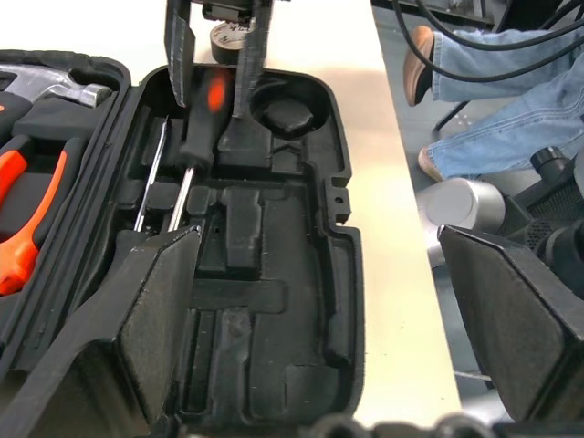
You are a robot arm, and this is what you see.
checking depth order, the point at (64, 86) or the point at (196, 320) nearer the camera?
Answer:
The point at (196, 320), I think.
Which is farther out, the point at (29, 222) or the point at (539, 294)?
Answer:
The point at (29, 222).
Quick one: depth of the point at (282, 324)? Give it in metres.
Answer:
Roughly 0.189 metres.
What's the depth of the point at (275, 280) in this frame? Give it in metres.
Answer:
Its depth is about 0.202 metres.
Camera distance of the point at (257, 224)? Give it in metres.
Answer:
Close to 0.201 metres.
